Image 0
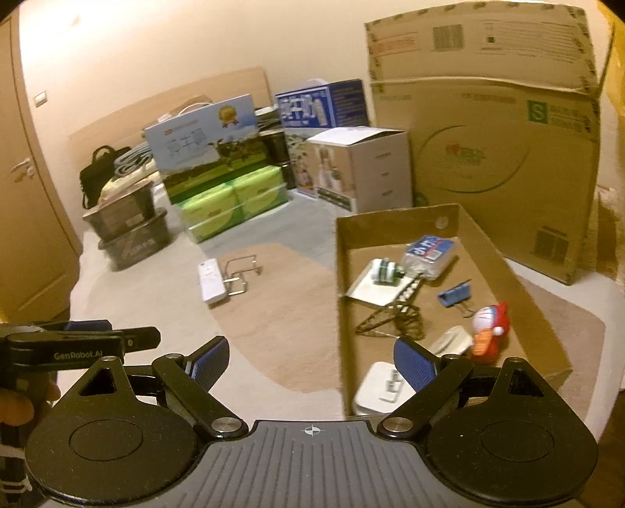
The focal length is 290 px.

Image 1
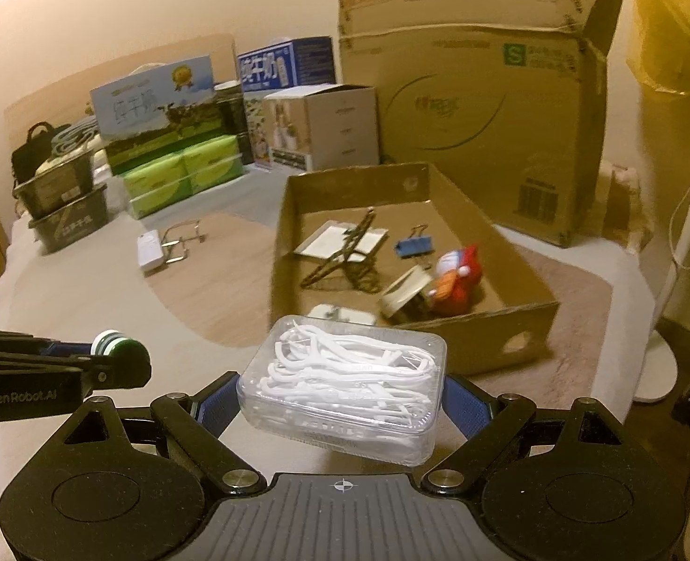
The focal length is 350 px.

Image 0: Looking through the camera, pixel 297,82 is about 148.4cm away.
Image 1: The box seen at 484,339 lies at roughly 23.6cm from the camera.
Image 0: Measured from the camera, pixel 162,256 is 64.3cm away.
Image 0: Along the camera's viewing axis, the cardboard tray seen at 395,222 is 46.1cm out.
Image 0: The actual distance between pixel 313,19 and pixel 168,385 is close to 168.4cm.
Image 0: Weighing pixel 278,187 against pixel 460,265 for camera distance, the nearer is pixel 460,265.
